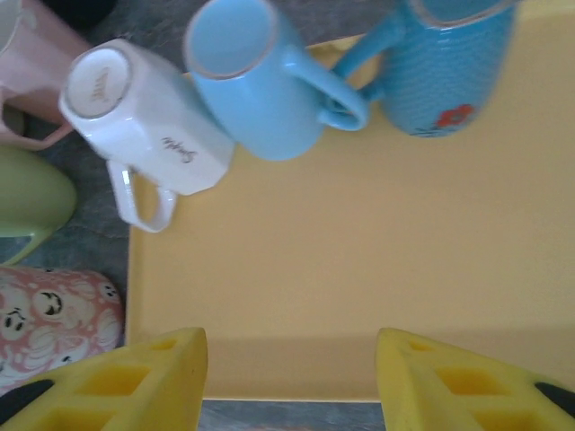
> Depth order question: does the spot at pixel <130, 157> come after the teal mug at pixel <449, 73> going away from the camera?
Yes
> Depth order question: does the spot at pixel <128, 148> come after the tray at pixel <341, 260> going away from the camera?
No
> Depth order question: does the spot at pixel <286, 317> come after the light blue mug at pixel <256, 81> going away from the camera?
Yes
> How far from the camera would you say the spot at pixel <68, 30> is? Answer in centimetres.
Around 27.8 centimetres
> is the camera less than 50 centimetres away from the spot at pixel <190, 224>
Yes
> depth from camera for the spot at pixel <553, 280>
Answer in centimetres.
Around 22.4 centimetres
